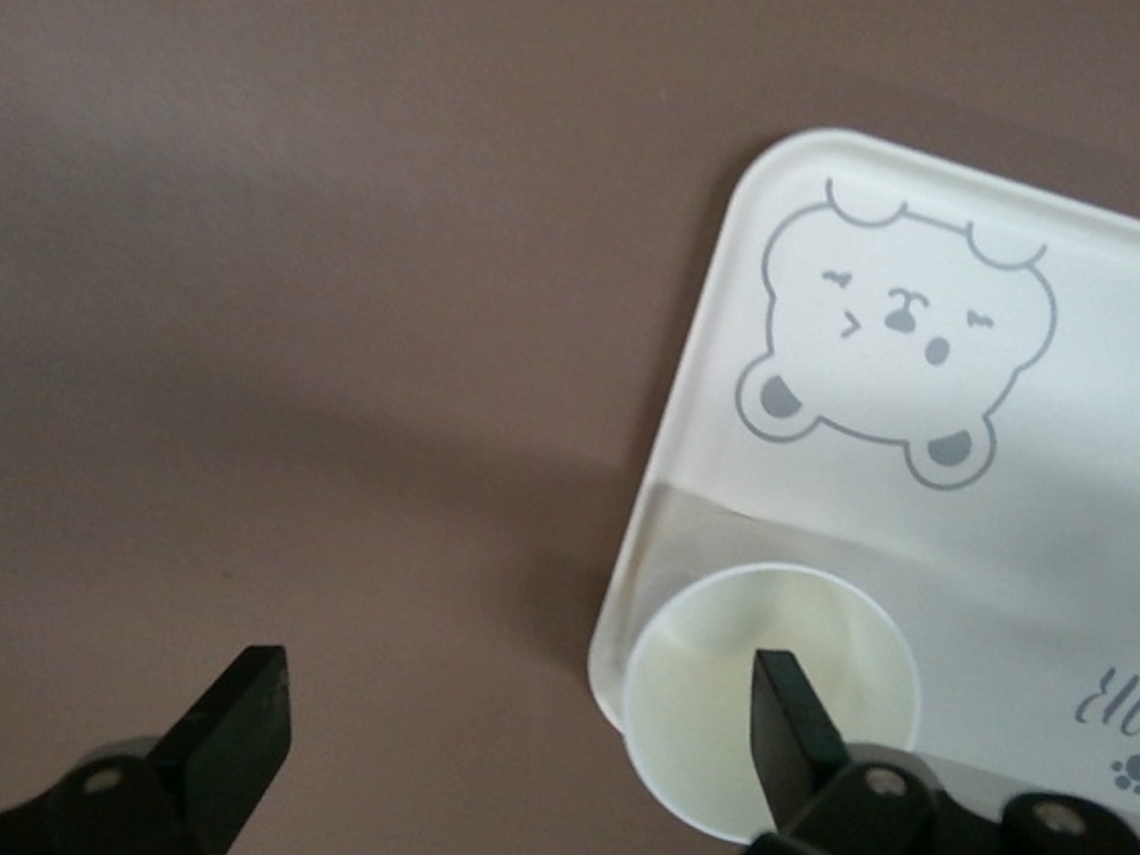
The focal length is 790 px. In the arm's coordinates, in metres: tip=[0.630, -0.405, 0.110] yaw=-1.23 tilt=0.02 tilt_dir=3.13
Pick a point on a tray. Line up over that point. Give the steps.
Tray: at (943, 376)
Where the gripper would land: (543, 533)
Error right in the image ≈ 0.139 m
Error up in the image ≈ 0.055 m
Image right, in the arm's axes = (cos(yaw), sin(yaw)) = (cos(-1.23), sin(-1.23)) = (0.334, -0.942)
Image up, in the arm's axes = (-sin(yaw), cos(yaw)) = (0.942, 0.334)
Move = error right × image right + error up × image up = 0.139 × (0.334, -0.942) + 0.055 × (0.942, 0.334) = (0.098, -0.113) m
Goal = tip + move = (0.630, -0.405) + (0.098, -0.113) = (0.728, -0.518) m
Distance to move = √(0.098² + (-0.113)²) = 0.150 m
Lined up already (within 0.02 m)? 0.150 ≥ 0.02, so no
